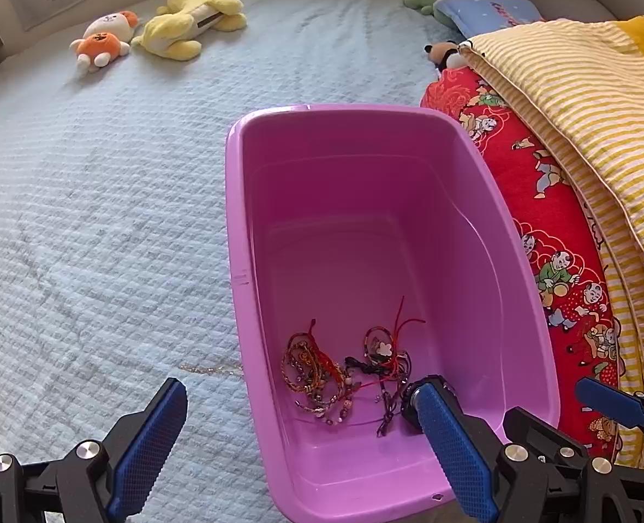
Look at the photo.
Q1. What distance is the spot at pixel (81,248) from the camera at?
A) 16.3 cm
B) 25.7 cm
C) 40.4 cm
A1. C) 40.4 cm

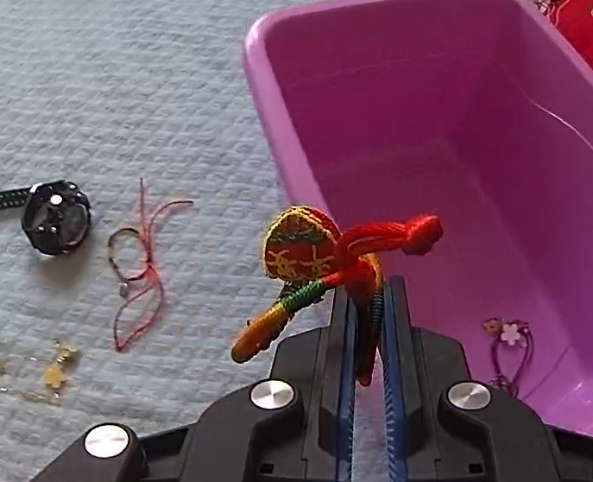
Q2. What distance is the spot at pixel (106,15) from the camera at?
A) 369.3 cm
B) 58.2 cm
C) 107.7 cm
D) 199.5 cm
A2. B) 58.2 cm

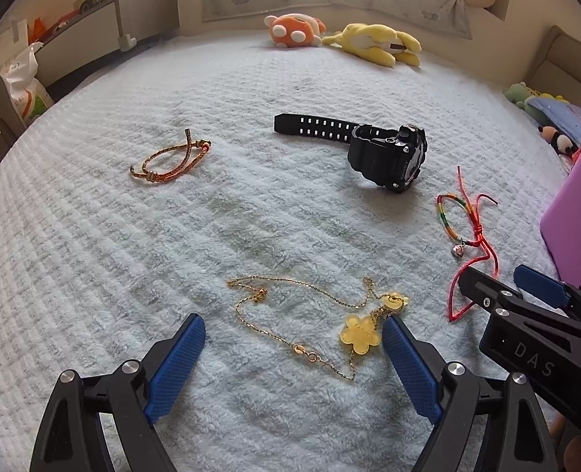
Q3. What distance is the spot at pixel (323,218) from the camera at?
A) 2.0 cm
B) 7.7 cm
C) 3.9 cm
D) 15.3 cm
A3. D) 15.3 cm

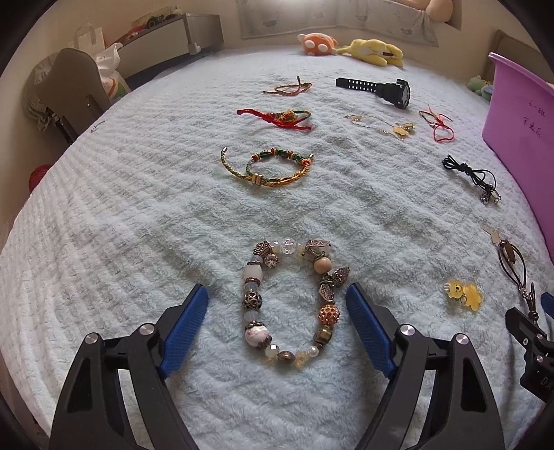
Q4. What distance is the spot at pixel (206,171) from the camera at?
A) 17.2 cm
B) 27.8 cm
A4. A) 17.2 cm

